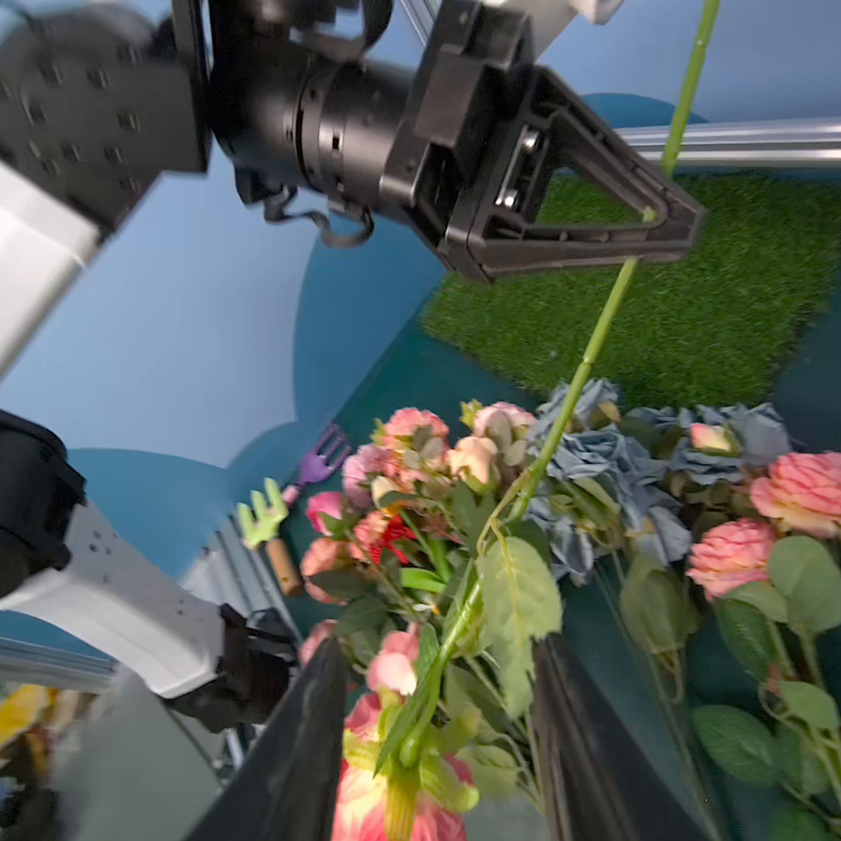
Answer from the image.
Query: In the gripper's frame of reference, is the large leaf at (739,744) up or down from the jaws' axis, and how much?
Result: It's 239 millimeters down in the gripper's frame.
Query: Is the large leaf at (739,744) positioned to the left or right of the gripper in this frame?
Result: Pretty sure it's right.
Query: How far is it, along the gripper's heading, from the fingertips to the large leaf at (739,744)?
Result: 127 millimeters in the pointing direction.
